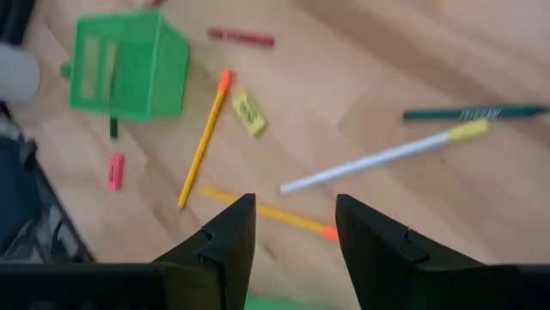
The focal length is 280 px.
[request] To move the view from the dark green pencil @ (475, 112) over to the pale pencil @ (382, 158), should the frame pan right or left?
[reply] left
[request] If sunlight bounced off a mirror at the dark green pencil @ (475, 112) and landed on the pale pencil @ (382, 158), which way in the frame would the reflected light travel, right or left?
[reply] left
